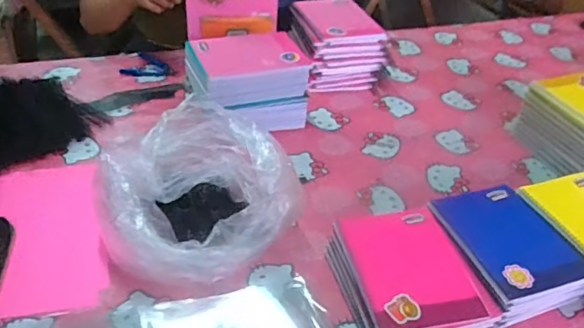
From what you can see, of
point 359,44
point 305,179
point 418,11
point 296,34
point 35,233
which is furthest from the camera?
point 418,11

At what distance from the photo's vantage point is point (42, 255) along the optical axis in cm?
75.0

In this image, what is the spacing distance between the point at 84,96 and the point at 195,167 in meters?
0.414

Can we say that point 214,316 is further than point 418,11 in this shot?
No

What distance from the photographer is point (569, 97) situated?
41.65 inches

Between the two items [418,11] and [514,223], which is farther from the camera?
[418,11]

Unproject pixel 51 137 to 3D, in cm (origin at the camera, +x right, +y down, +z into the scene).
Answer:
(-44.0, -4.8, 96.8)

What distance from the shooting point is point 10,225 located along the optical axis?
0.787 meters

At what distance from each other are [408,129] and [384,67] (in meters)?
0.189

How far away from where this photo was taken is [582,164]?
3.005ft

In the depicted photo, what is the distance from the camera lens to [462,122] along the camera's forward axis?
1.106 metres

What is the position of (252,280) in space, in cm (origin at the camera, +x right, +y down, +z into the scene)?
(-5.6, 16.4, 73.5)

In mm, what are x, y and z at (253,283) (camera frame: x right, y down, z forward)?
(-54, 167, 731)

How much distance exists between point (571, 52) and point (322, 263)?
1.064 m

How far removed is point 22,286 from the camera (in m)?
0.710

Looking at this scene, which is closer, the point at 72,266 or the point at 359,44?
the point at 72,266

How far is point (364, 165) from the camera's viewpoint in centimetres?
97.5

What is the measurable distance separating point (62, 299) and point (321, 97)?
67.0cm

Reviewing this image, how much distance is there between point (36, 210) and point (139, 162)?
207 mm

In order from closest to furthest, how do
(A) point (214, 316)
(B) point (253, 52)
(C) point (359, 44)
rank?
(A) point (214, 316), (B) point (253, 52), (C) point (359, 44)

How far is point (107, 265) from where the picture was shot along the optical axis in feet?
2.441

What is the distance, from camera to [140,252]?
0.678 meters

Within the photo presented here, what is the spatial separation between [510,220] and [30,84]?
927mm
